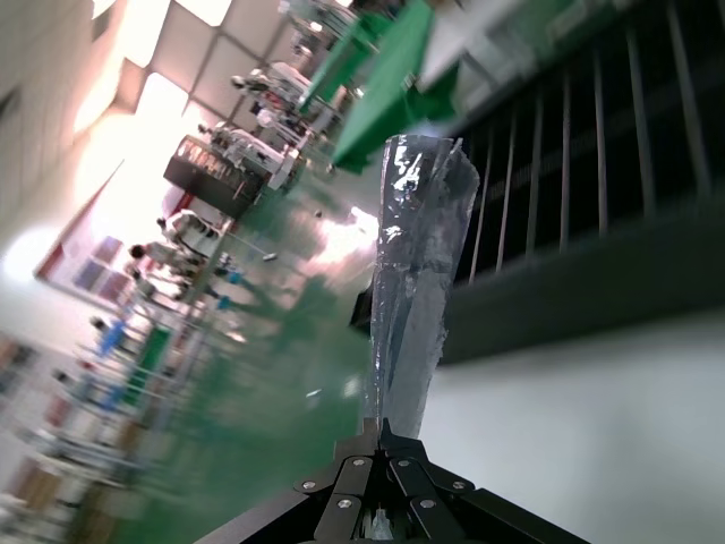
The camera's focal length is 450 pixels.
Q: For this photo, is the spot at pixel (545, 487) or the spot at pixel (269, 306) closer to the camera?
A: The spot at pixel (545, 487) is the nearer one.
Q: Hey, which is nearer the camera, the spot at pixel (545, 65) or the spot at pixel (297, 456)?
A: The spot at pixel (545, 65), by the look of it.
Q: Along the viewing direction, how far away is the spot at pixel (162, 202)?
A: About 7.21 m from the camera.
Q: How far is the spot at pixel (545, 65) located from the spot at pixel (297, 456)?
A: Straight line: 2.45 m.
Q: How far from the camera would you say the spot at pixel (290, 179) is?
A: Roughly 6.27 m.
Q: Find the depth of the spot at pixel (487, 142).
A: The spot at pixel (487, 142) sits about 0.63 m away.
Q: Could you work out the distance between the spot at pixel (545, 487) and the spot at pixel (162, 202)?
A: roughly 7.68 m
